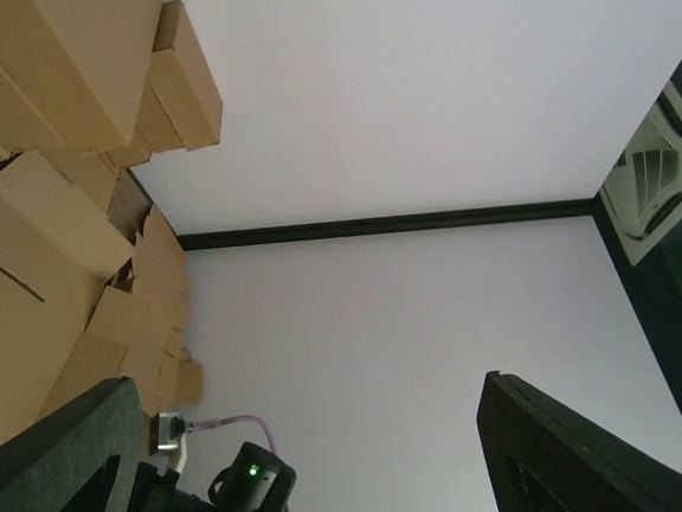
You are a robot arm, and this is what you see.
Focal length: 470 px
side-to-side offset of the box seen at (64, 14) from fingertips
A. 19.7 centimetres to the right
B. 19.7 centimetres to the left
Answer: B.
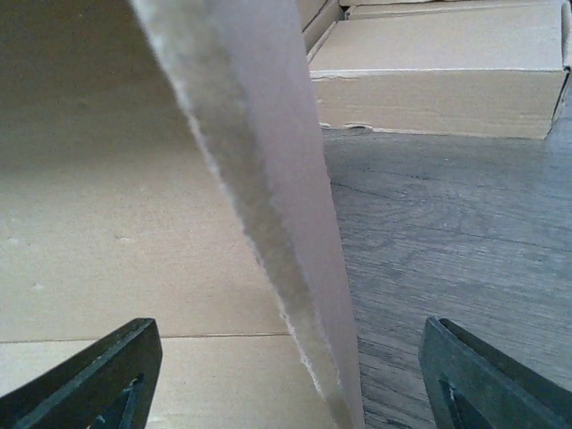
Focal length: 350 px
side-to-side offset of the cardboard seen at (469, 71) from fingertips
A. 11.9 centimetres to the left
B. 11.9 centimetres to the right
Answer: B.
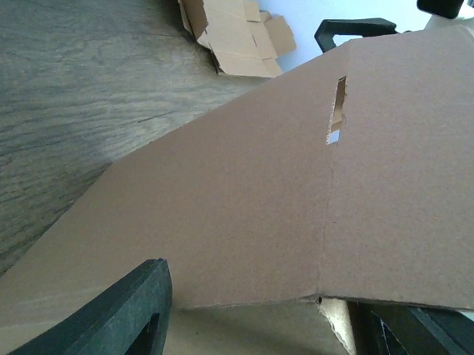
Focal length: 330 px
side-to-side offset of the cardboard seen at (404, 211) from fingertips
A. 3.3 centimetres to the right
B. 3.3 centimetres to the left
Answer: A.
